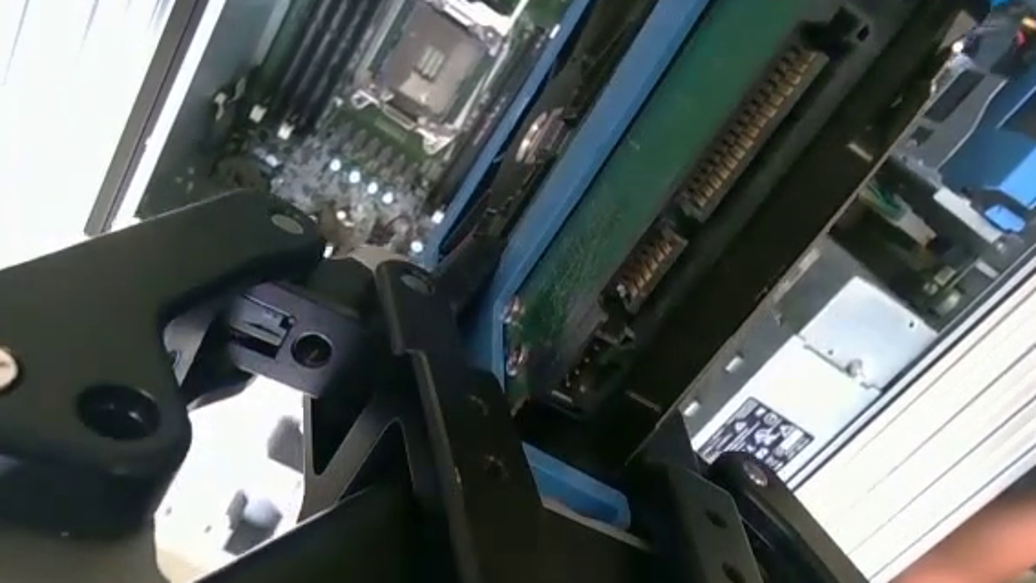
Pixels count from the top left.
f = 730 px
Find the true width of the square silver processor chip. Measure in inches.
2.2
Camera distance of the square silver processor chip in inches?
18.9
